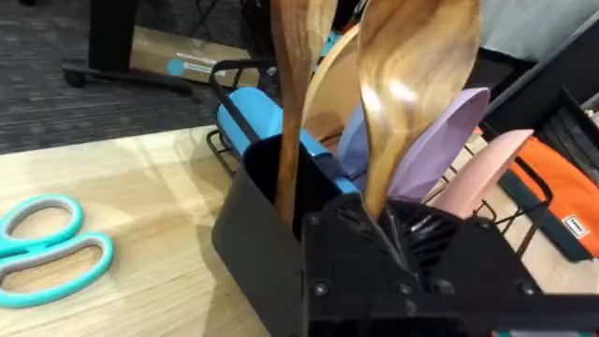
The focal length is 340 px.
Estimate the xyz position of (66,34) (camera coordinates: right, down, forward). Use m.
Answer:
(-0.985, -0.590, 1.458)

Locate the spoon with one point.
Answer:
[412, 104]

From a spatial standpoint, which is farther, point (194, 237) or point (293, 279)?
point (194, 237)

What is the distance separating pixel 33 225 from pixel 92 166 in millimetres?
66

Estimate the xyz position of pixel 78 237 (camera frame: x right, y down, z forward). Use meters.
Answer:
(-0.157, 0.047, 0.245)

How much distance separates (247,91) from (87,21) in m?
1.656

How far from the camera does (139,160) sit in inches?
12.35

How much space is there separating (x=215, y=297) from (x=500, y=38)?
1.968m

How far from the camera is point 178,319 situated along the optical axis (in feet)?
0.815

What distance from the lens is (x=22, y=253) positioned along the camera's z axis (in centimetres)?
22.9

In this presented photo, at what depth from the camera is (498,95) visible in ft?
6.474

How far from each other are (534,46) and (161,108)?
189.9 cm

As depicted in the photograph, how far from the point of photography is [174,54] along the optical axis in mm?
1429

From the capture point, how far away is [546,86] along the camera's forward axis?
171.6 centimetres

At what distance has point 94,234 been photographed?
24.9cm

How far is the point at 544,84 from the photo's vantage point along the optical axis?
1.725 metres

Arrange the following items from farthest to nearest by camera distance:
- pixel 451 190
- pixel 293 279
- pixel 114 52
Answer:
pixel 114 52, pixel 451 190, pixel 293 279

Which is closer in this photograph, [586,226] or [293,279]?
[293,279]
